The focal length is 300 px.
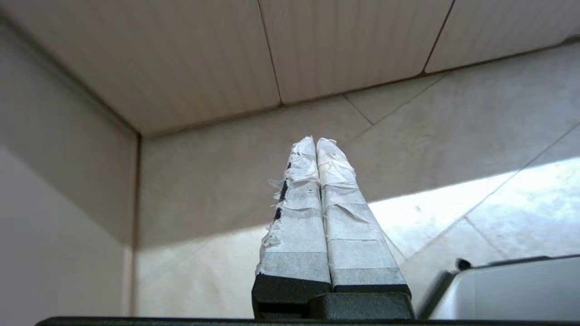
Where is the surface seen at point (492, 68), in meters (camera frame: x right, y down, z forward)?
(0.624, -0.305, 0.907)

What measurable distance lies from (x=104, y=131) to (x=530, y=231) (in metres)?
1.086

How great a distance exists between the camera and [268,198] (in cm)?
80.6

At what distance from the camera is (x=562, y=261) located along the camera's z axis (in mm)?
447

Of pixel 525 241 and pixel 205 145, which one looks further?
pixel 205 145

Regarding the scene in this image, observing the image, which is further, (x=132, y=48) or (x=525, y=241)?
(x=525, y=241)

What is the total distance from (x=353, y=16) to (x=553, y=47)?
0.744 m

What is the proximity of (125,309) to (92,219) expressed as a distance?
23.4cm

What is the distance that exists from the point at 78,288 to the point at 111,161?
1.035 feet

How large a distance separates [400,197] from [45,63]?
33.88 inches

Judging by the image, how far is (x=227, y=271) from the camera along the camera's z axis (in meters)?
0.736

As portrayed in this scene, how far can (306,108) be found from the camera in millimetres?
915

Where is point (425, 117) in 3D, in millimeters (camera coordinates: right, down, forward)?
(394, -143, 860)

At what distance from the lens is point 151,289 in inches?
28.98

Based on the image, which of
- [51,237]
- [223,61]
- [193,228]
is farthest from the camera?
[193,228]

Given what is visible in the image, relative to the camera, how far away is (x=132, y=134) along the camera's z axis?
2.904 feet

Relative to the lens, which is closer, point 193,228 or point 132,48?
point 132,48

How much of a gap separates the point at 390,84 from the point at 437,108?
0.517ft

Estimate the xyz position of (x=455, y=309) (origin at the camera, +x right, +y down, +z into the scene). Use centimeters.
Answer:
(24.6, 21.3, 43.8)

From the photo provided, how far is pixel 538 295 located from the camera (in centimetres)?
42.6

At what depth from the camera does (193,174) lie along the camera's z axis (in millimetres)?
857

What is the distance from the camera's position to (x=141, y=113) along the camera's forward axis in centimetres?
77.8

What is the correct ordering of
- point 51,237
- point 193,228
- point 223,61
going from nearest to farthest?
point 51,237, point 223,61, point 193,228
